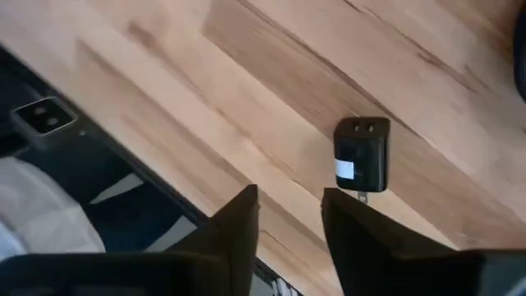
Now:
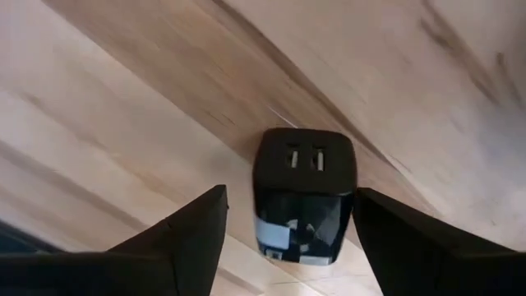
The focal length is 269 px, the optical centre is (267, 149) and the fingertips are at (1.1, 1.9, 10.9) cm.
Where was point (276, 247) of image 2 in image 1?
[346, 178]
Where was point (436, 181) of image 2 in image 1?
[454, 146]
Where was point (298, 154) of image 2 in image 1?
[359, 127]
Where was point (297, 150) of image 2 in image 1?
[358, 125]
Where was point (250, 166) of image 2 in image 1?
[331, 143]
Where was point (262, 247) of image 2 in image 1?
[338, 180]
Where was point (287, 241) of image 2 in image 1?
[352, 172]
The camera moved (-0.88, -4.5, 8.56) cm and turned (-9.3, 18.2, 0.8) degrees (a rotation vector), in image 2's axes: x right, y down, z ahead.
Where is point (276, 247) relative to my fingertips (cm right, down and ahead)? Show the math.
Same point in image 1: (346, 178)
Lens distortion: small
With the camera's turn undone = (346, 178) rotated by (9.3, -18.2, -0.8) degrees = (258, 133)
Parallax in y = 133 - 247 = -114 px
Pixels from centre = 133 - 149 = -16 px
Depth = (focal length * move down - pixels from centre * move ahead) / parallax = (269 * (-4.5) - (-16) * 8.56) / (-114) = (-1210.5 - (-136.96)) / (-114) = -1073.54 / (-114) = 9.4 cm
Right of the camera = (x - centre x) * depth / focal length = (276 - 267) * 9.4 / 269 = 0.3 cm
Down from the camera = (y - centre y) * depth / focal length = (247 - 149) * 9.4 / 269 = 3.4 cm
From the fingertips = (right, down, depth) - fingertips = (0.3, 3.4, 9.4) - (1.1, 1.9, 10.9) = (-0.8, 1.5, -1.5) cm
Between the fingers? yes
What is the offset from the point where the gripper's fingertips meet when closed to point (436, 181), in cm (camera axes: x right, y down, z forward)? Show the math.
Same point in image 1: (454, 146)
Lens distortion: small
With the camera's turn undone = (454, 146) rotated by (9.3, -18.2, -0.8) degrees = (348, 103)
Parallax in x = 348 - 436 = -88 px
Pixels from centre = 348 - 267 = 81 px
Depth = (focal length * move right - pixels from centre * move ahead) / parallax = (269 * (-0.88) - 81 * 8.56) / (-88) = (-236.72 - 693.36) / (-88) = -930.08 / (-88) = 10.6 cm
Right of the camera = (x - centre x) * depth / focal length = (436 - 267) * 10.6 / 269 = 6.7 cm
Down from the camera = (y - centre y) * depth / focal length = (181 - 149) * 10.6 / 269 = 1.3 cm
From the fingertips = (right, down, depth) - fingertips = (6.7, 1.3, 10.6) - (1.1, 1.9, 10.9) = (5.6, -0.6, -0.3) cm
Between the fingers? no
